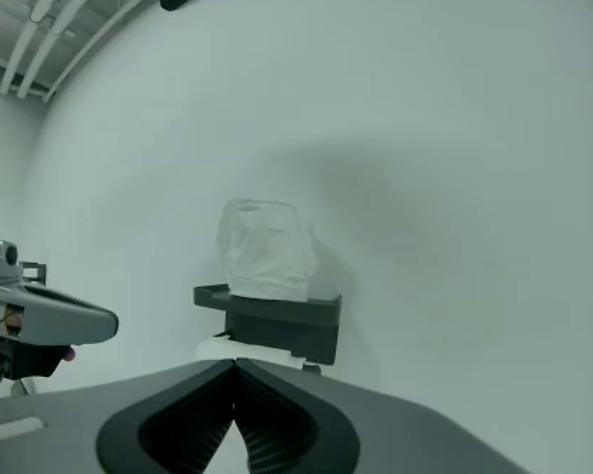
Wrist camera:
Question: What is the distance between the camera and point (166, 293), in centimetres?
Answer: Its depth is about 33.1 centimetres.

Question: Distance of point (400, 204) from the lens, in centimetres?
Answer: About 28.3 centimetres from the camera.

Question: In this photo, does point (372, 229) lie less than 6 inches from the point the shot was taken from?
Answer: No.

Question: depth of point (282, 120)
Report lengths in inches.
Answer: Roughly 13.3 inches from the viewpoint.

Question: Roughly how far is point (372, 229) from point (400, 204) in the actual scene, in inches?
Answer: It comes to 2.0 inches.

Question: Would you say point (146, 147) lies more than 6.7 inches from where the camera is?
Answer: Yes.

